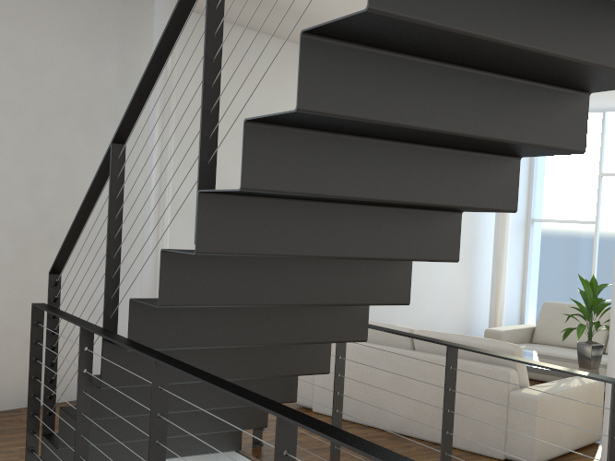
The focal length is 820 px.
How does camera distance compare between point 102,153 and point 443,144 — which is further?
point 102,153

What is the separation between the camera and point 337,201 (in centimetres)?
232

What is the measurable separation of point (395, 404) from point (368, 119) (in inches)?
110

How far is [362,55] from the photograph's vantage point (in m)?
1.82

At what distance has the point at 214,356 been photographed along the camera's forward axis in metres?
3.01

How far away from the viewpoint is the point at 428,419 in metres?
4.19

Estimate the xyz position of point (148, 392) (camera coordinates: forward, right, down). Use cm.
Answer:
(314, -60, 62)

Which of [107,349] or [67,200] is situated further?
[67,200]

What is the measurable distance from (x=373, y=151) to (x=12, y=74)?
116 inches

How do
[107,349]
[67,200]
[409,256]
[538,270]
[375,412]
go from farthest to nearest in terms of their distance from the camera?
[538,270] → [67,200] → [375,412] → [107,349] → [409,256]

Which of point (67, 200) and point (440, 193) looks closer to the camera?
point (440, 193)

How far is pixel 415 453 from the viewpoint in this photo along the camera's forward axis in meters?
3.96

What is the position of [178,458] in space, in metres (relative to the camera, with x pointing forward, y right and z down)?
(4.00, -0.63, 1.11)

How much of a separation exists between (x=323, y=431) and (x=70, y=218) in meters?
3.55

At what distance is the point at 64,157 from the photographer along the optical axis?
4696mm

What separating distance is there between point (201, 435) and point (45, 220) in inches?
63.6

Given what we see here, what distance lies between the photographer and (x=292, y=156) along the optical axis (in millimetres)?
2021

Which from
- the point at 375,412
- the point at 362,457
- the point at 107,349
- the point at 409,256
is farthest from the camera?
the point at 375,412

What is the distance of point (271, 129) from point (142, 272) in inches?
118

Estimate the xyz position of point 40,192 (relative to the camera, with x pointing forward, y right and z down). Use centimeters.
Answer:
(460, -146, -21)

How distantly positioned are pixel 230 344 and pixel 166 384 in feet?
1.77

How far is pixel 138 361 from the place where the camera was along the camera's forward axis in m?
2.86

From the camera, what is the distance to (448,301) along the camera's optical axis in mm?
7648
